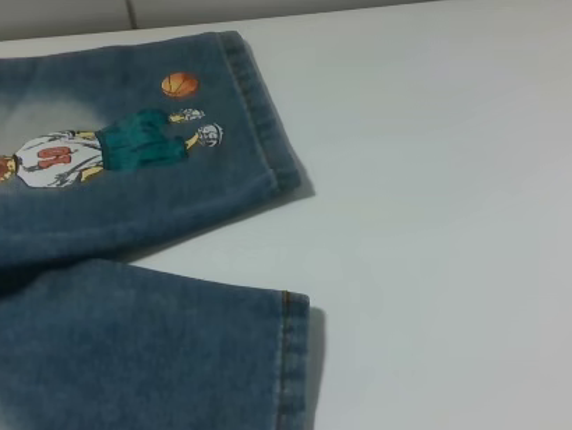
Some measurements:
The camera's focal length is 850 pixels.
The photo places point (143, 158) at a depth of 57.3cm.
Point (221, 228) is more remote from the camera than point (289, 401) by 9.4cm.
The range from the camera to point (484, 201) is 52.7cm.
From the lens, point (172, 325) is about 47.1cm away.
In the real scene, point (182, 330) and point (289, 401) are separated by 7.7cm, point to point.
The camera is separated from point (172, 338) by 46.5cm.
